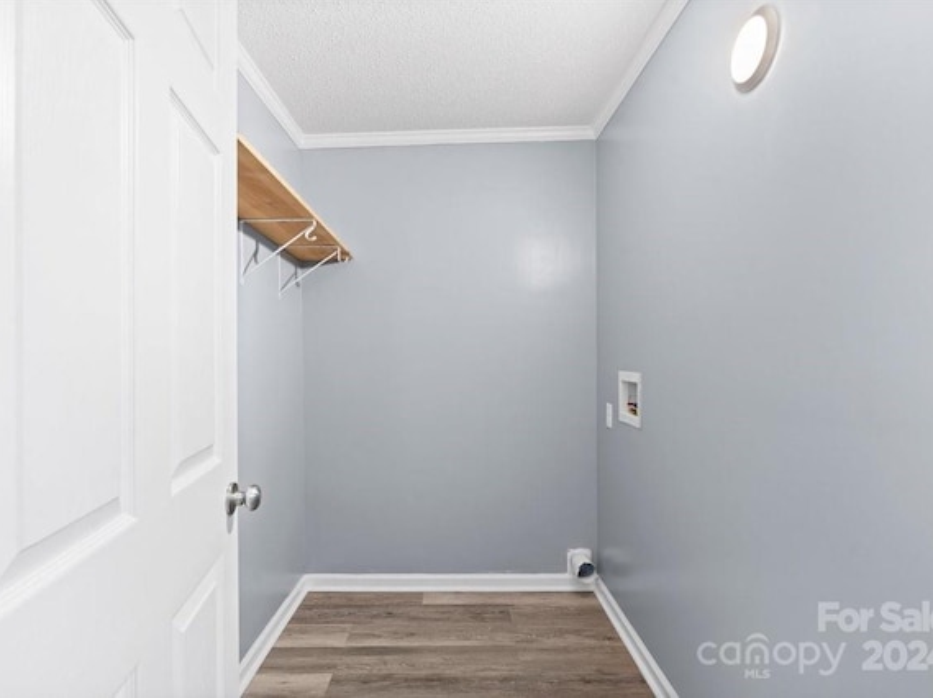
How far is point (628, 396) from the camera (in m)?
2.225
